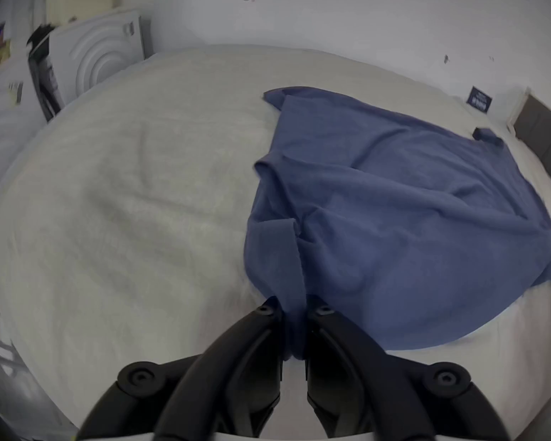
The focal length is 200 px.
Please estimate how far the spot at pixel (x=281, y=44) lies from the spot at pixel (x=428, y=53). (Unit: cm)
72.0 centimetres.
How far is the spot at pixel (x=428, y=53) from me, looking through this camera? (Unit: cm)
53.7 centimetres.
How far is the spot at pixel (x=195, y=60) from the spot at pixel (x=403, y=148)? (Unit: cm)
62.1 centimetres.
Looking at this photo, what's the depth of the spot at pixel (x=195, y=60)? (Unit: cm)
45.9 centimetres.
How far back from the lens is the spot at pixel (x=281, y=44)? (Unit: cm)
71.8 centimetres.
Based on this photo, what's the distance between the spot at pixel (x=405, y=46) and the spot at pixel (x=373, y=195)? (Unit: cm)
100.1 centimetres.
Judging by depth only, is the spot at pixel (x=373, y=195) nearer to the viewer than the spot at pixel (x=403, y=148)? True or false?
True.
